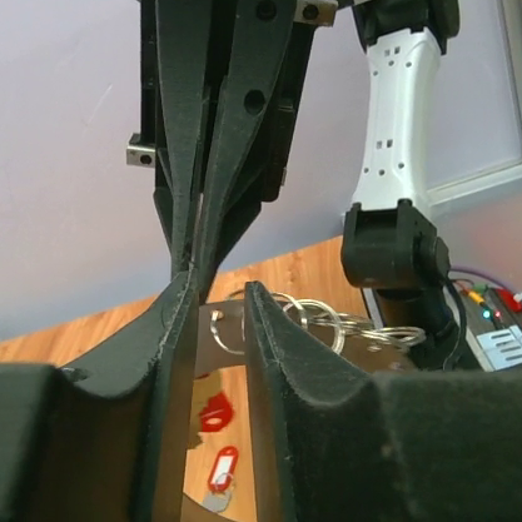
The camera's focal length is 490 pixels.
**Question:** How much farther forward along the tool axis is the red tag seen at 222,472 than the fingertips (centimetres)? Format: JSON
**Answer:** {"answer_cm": 3.3}

